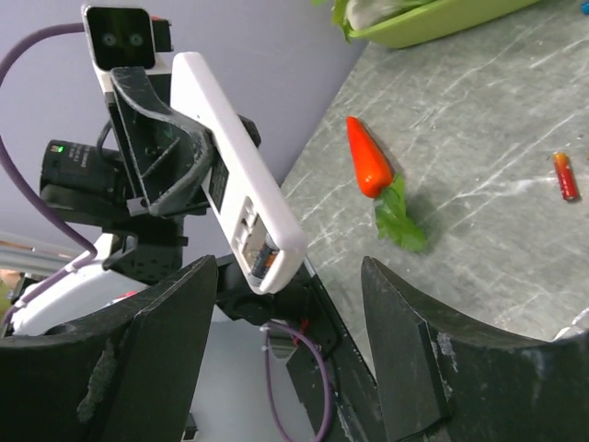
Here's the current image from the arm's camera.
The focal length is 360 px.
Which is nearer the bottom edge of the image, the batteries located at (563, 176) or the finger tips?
the finger tips
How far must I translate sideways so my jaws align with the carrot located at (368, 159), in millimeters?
93 millimeters right
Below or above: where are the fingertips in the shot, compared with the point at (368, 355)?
above
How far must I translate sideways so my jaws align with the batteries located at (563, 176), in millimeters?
232 millimeters right
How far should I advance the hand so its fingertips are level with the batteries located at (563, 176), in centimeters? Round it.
15 centimeters
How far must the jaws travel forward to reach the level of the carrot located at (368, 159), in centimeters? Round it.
29 centimeters
